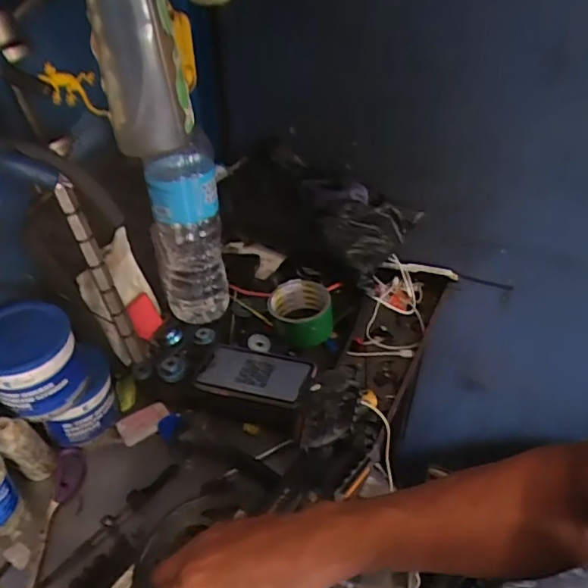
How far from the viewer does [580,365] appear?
95.8cm

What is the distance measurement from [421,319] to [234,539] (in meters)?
0.578

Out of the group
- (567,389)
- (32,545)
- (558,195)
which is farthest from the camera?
(567,389)

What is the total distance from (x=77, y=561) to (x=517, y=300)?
73.1 centimetres

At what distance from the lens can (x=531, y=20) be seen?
0.497 m

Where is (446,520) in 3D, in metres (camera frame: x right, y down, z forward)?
(0.109, 0.162, 0.395)

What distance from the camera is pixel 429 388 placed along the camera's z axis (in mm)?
1106

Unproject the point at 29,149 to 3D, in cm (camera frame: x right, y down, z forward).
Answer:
(-24.5, -13.4, 51.2)

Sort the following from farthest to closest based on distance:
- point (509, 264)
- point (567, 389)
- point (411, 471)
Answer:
1. point (411, 471)
2. point (567, 389)
3. point (509, 264)

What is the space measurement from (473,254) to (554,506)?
0.567m

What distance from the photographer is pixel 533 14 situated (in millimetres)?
488

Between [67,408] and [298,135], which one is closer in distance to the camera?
[67,408]

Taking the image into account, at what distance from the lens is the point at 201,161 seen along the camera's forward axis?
0.696 metres

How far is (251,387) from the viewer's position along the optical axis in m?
0.697

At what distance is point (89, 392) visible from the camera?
2.183ft

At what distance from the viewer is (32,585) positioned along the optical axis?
1.874 ft

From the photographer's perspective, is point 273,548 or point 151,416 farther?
point 151,416

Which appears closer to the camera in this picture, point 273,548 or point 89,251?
point 273,548

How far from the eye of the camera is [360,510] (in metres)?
0.399

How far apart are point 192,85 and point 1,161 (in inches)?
15.77

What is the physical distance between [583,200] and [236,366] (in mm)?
560

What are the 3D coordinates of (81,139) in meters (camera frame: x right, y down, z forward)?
(-0.268, -0.195, 0.697)

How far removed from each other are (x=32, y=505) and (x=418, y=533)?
0.477 meters
